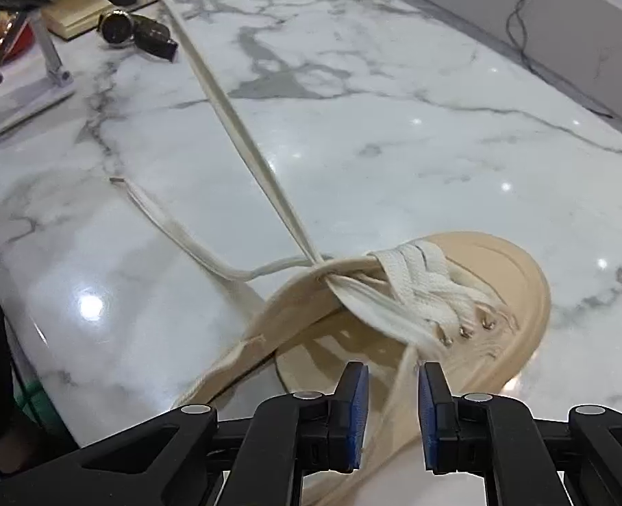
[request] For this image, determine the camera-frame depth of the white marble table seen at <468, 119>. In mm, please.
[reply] 468mm
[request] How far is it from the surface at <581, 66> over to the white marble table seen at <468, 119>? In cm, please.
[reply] 115.8cm
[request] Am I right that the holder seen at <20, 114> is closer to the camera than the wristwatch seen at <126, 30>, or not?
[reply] yes
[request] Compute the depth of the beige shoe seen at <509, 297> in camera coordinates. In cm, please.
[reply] 26.0cm
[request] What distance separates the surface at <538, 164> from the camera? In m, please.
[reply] 0.436m
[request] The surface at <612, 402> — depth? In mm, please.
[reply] 288mm
